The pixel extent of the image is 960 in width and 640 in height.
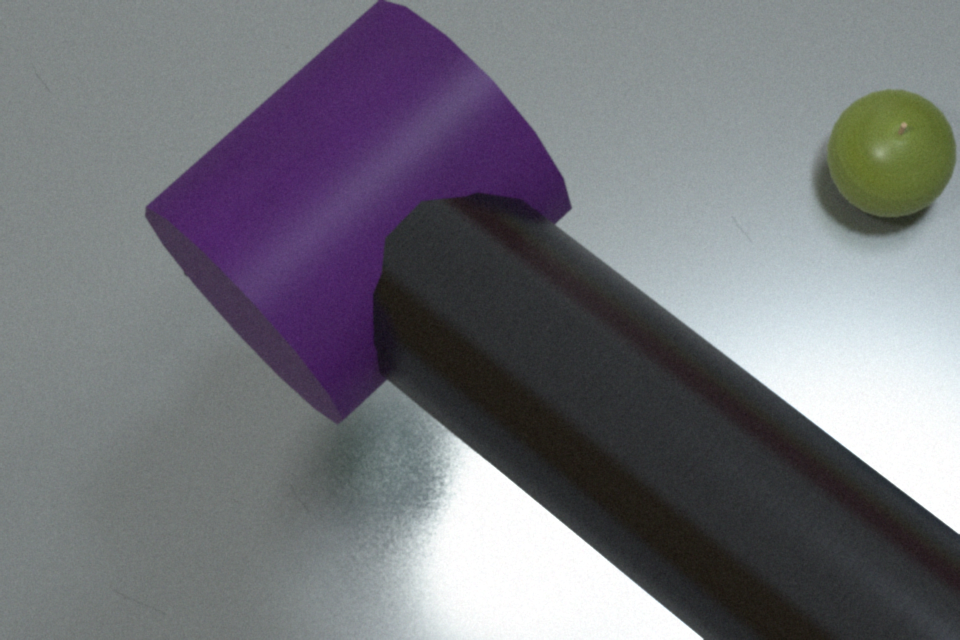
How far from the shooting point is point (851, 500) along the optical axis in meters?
0.610

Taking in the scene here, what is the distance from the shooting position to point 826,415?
1.132 meters

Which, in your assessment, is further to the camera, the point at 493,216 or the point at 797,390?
the point at 797,390

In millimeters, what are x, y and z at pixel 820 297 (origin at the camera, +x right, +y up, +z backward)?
(164, 11, -1148)

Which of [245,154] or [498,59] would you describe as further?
[498,59]

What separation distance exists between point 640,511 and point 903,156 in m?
0.528

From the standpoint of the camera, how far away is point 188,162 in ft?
3.844

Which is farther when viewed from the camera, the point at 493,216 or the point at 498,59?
the point at 498,59

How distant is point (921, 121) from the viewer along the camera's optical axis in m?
1.114

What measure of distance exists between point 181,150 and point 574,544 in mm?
274

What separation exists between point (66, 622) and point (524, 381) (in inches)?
20.91

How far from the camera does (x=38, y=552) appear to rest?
111.9cm

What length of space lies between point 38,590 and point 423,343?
0.516 meters

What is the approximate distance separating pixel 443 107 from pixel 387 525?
1.601 feet

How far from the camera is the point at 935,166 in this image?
1115mm

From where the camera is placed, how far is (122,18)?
119.3cm

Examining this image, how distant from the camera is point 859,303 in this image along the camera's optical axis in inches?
45.17

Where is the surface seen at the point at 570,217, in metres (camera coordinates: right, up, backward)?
(0.044, 0.050, -1.161)

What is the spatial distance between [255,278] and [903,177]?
1.754 feet

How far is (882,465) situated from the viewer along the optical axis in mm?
1125

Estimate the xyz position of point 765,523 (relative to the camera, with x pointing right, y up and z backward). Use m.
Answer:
(0.073, -0.052, -0.607)
